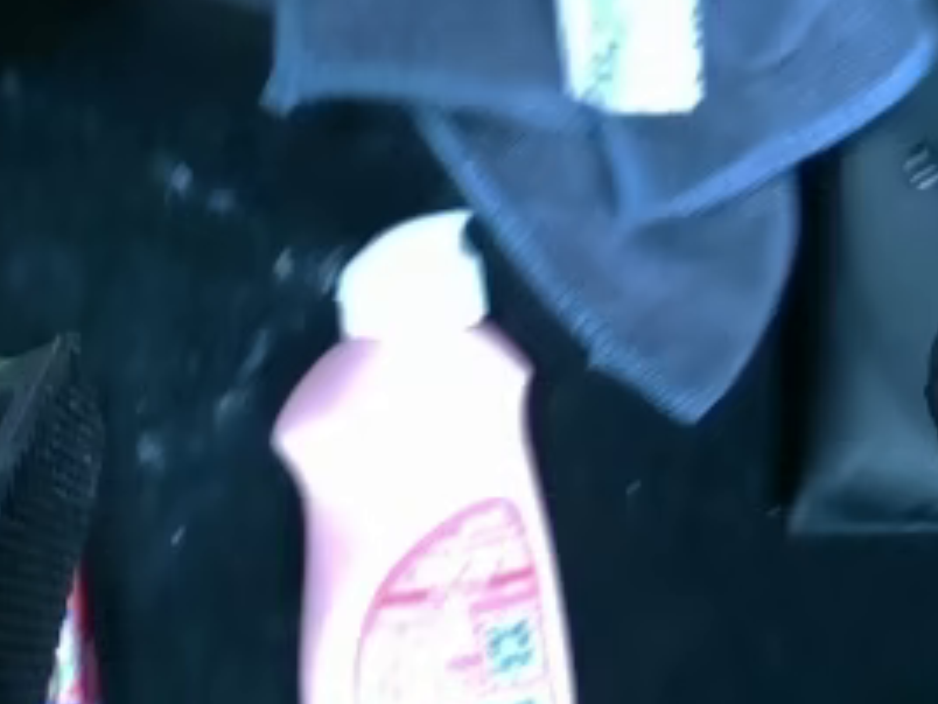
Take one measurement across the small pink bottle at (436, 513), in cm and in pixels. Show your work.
Physical size ≈ 4.6 cm
Opposite edges: (308, 532), (540, 499)
Size in the image = sqrt((540 - 308)^2 + (532 - 499)^2) = 234 px
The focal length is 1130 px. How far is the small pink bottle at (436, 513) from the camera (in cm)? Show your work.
Depth = focal length * physical size / size in the image = 1130 * 4.6 / 234 = 22.2 cm
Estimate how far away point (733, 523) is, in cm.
26.4
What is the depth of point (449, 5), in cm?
19.7
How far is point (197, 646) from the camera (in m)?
0.236
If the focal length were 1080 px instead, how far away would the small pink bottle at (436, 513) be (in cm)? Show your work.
Depth = focal length * physical size / size in the image = 1080 * 4.6 / 234 = 21.2 cm
